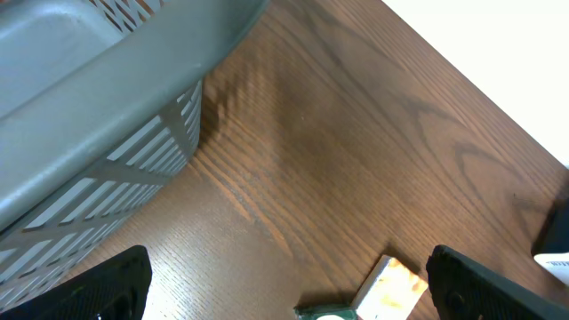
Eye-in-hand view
How far forward of the tool tip is the grey basket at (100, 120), along the tool axis? Tell me briefly.
Something like 5 mm.

Does the extended centerline of the gripper come within 28 mm of the grey basket? (yes/no)
no

